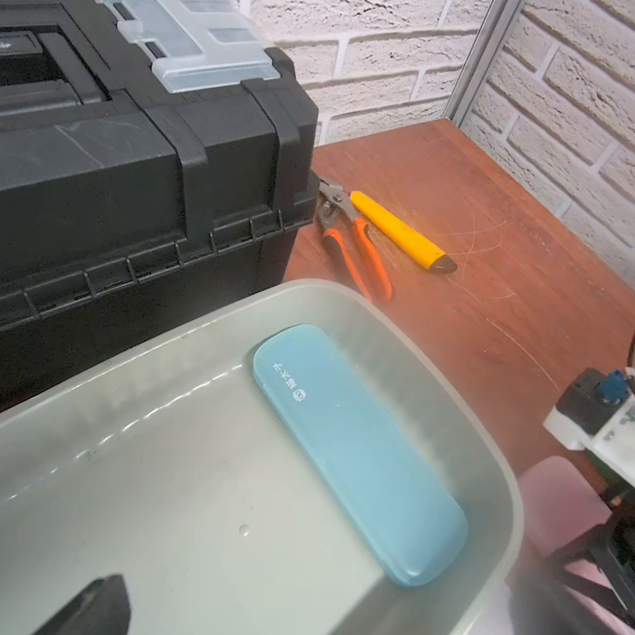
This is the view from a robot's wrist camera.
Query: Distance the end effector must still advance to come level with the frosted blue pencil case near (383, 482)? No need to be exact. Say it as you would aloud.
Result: eighteen centimetres
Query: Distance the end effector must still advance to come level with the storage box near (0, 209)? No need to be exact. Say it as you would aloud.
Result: fifteen centimetres
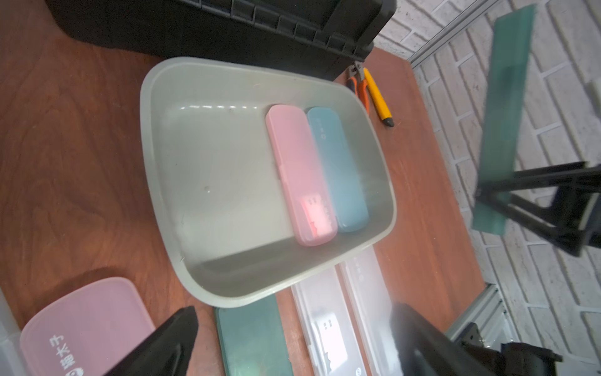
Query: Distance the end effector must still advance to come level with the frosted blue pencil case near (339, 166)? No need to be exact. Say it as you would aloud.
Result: twenty-nine centimetres
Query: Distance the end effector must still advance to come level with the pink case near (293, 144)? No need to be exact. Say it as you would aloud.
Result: twenty-seven centimetres
